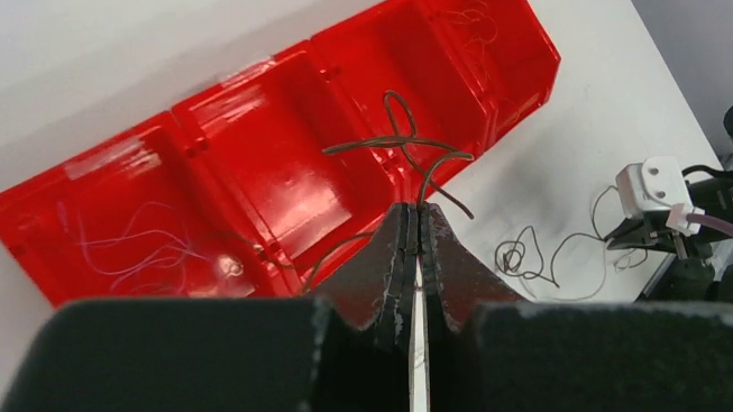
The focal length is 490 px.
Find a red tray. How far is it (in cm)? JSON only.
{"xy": [205, 208], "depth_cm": 37.0}
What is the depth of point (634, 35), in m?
0.731
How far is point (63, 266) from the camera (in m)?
0.331
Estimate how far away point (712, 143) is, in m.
0.817
